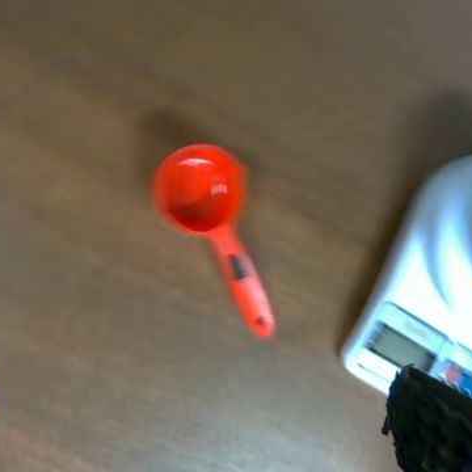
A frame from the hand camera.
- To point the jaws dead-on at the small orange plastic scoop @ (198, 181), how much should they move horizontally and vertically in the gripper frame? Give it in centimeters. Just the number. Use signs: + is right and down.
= (0.1, 2.4)
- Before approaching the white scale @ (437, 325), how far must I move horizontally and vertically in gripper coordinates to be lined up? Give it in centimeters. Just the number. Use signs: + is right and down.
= (19.1, 13.9)
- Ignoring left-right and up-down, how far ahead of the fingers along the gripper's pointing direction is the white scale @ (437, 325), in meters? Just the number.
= 0.201
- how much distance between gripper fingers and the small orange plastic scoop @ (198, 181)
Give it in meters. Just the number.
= 0.213
